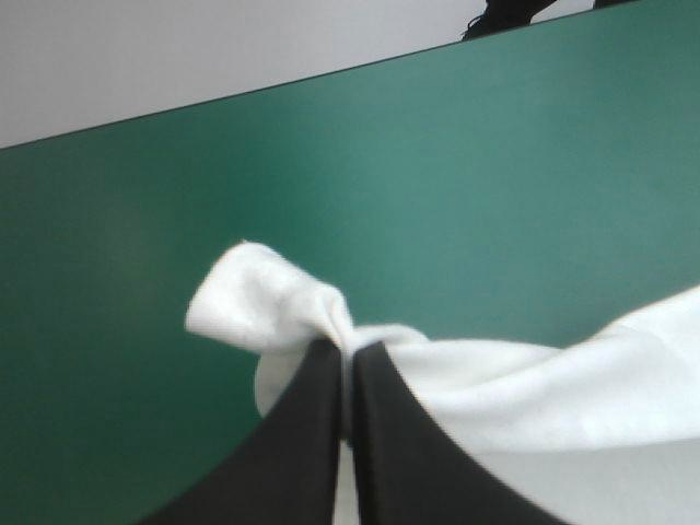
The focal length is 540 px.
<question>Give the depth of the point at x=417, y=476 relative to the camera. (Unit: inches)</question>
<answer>It's about 2.7 inches away.</answer>
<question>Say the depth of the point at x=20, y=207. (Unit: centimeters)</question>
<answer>Somewhere near 41.6 centimeters.</answer>
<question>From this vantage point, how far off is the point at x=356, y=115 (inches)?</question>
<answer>Maybe 16.3 inches.</answer>
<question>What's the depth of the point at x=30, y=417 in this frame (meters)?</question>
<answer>Around 0.358 meters.</answer>
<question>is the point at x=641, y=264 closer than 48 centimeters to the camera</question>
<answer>Yes.</answer>
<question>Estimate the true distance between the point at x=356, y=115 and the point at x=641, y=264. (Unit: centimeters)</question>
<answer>It comes to 22.3 centimeters.</answer>
